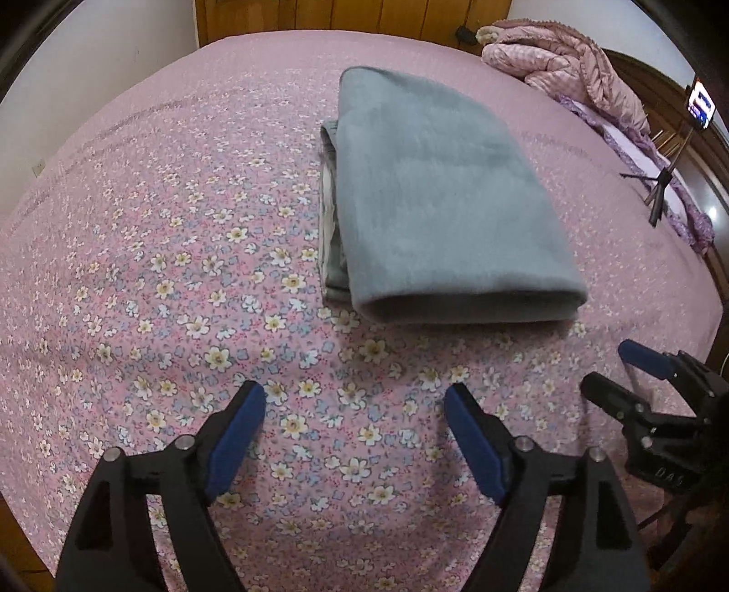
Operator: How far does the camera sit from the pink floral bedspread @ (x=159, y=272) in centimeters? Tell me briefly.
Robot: The depth is 12.6 cm.
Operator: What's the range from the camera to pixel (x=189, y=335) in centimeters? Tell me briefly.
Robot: 11.6 cm or so.
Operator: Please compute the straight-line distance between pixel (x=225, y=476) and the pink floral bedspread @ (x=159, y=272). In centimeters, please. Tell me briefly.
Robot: 11.9 cm
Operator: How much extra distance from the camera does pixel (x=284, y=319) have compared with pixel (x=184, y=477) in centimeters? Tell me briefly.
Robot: 8.0 cm, approximately.
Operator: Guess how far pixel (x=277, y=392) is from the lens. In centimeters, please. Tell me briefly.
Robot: Roughly 11.4 cm from the viewpoint.
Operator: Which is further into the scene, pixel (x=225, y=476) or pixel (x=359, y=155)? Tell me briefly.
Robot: Pixel (x=359, y=155) sits farther back.
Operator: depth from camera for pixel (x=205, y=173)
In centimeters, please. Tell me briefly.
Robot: About 16.9 cm.
